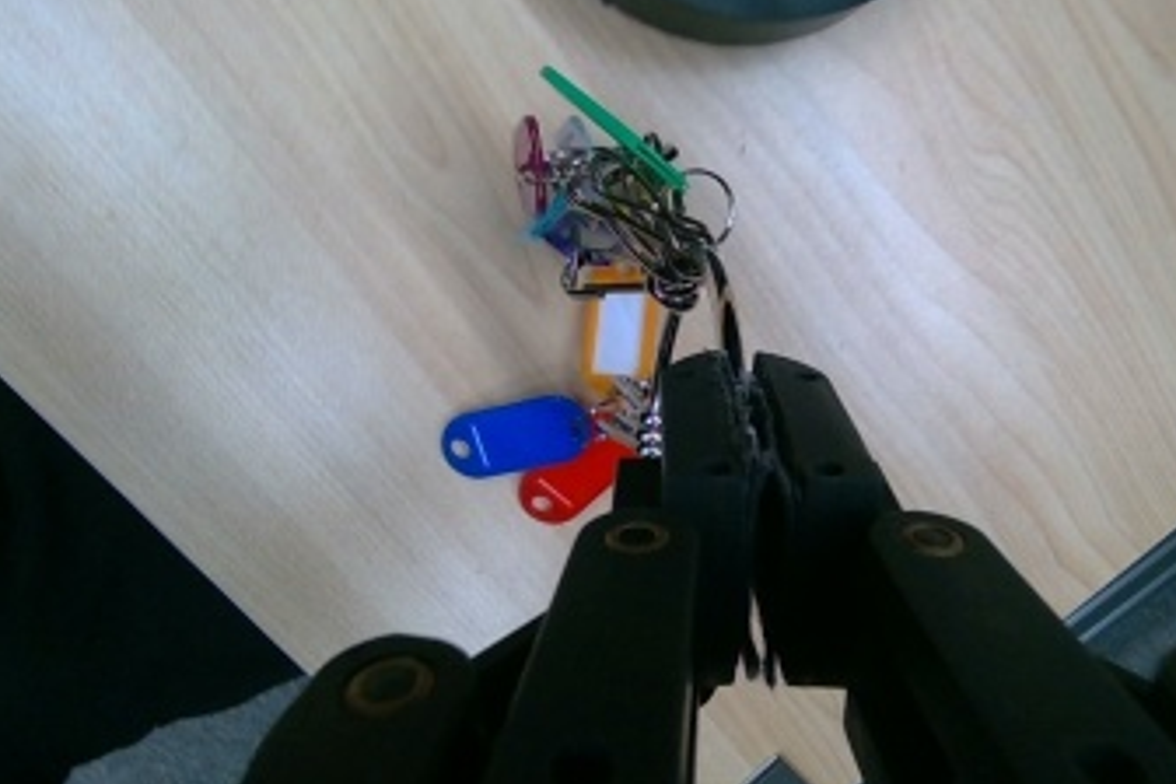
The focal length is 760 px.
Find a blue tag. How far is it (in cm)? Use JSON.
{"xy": [530, 435], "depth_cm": 23.4}
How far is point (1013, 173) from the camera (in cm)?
26.6
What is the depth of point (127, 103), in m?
0.204
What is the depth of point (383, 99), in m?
0.217
